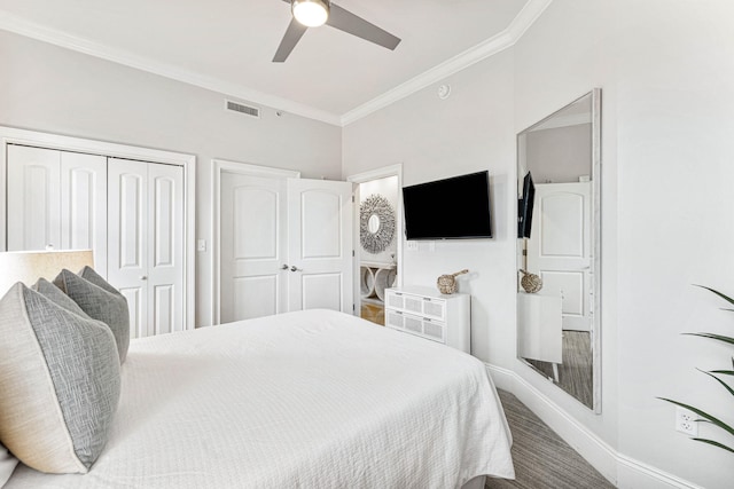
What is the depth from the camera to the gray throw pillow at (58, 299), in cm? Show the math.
Opposite edges: (34, 283), (90, 318)
Physical span across the view: about 20.4 cm
Apparent span = sqrt((90 - 34)^2 + (318 - 283)^2) = 66 px
Focal length: about 320 px
Depth = focal length * physical span / apparent span = 320 * 20.4 / 66 = 98.9 cm
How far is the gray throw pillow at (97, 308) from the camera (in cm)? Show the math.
Opposite edges: (59, 272), (127, 352)
Physical span across the view: about 40.3 cm
Apparent span = sqrt((127 - 59)^2 + (352 - 272)^2) = 105 px
Depth = focal length * physical span / apparent span = 320 * 40.3 / 105 = 122.8 cm
